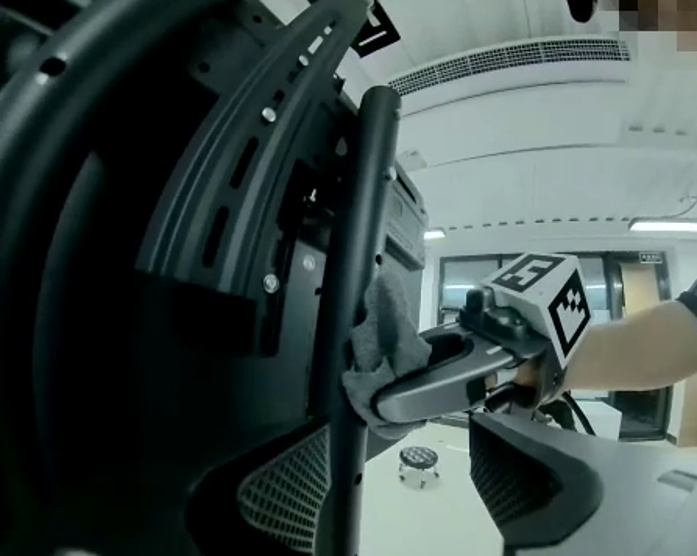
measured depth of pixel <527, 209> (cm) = 236.6
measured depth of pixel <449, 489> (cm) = 136.5
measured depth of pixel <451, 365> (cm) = 13.4
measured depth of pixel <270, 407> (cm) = 21.6
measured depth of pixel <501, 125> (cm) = 119.6
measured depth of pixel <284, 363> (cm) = 23.6
